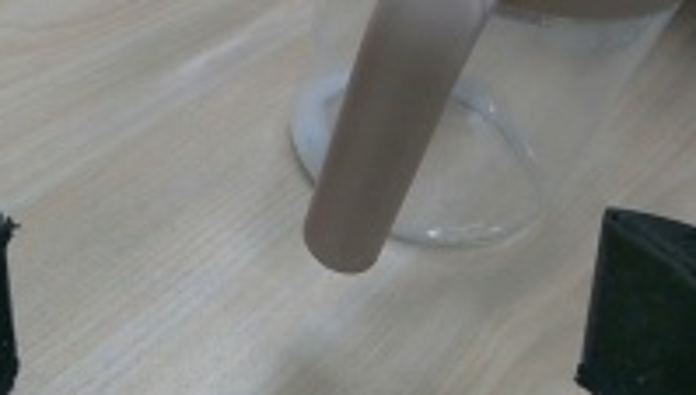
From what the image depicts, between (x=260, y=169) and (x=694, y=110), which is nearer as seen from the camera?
(x=260, y=169)

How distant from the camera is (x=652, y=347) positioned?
0.292ft

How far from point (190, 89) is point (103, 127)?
0.032m

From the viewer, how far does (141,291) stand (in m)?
0.178

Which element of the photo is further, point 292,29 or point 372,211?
point 292,29

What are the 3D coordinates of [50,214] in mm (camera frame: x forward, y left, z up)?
(186, 76, -4)

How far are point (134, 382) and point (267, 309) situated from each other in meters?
0.037

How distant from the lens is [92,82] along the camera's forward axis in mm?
222

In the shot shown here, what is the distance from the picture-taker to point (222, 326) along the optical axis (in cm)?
17.7

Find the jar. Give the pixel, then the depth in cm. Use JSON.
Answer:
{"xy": [477, 106], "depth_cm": 17.1}

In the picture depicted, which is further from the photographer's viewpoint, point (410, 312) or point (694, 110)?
point (694, 110)

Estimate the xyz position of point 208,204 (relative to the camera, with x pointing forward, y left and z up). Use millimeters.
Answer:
(201, 38, -2)

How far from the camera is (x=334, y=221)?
0.156 meters

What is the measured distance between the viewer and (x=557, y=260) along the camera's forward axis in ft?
0.708

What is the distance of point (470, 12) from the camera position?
12.8 centimetres

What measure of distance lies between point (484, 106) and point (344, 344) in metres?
0.063

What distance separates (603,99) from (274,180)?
0.281 ft

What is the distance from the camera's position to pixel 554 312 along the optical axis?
20.4 cm
